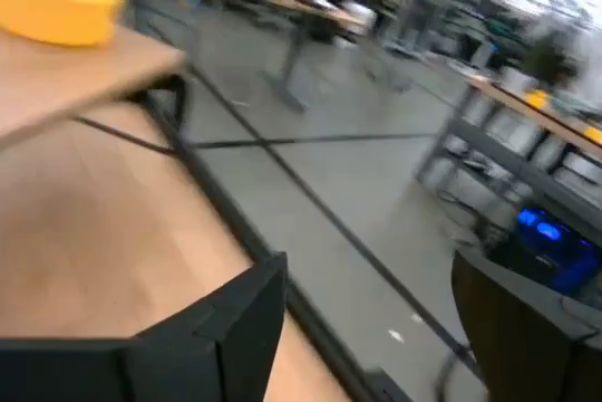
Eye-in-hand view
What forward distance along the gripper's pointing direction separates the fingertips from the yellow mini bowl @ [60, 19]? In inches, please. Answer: 10.5
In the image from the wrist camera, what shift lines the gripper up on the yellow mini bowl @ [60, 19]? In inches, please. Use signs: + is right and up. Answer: [-10.1, +3.8]
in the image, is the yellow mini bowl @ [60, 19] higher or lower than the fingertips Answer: higher
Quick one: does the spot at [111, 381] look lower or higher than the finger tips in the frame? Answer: lower
